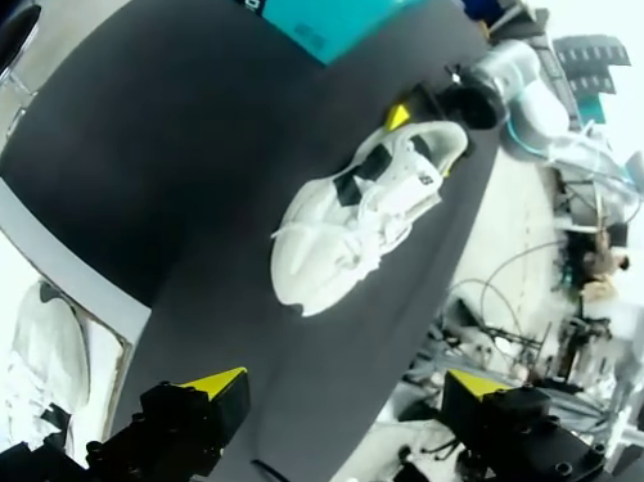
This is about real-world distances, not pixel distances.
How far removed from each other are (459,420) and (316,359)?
11.04 inches

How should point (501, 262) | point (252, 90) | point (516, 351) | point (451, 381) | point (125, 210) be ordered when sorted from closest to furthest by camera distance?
1. point (451, 381)
2. point (125, 210)
3. point (252, 90)
4. point (501, 262)
5. point (516, 351)

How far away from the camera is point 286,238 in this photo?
0.272m

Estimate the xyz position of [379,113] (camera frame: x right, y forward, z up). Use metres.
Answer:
(0.081, 0.365, 0.191)

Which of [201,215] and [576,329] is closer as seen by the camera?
[201,215]

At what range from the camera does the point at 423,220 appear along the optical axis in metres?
0.410

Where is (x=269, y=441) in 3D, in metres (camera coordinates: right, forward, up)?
(-0.082, 0.300, -0.276)

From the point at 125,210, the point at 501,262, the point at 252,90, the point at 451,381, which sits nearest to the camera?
the point at 451,381

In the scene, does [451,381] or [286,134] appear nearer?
[451,381]

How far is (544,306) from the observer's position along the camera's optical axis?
2.685 metres

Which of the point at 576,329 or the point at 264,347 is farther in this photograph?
the point at 576,329

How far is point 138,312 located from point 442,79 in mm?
611

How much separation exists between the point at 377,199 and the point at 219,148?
0.583 feet

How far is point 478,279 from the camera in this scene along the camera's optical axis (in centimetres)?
174.9

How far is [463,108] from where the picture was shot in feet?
1.055

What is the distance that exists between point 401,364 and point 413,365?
89.2 centimetres

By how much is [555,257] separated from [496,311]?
2020mm

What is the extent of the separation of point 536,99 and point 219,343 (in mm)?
626

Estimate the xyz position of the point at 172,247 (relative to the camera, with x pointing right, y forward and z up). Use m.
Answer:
(-0.156, 0.254, -0.003)

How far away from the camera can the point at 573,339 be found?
3368 mm

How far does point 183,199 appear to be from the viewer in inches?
10.11

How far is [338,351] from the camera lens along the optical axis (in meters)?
0.347

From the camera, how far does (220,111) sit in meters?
0.268
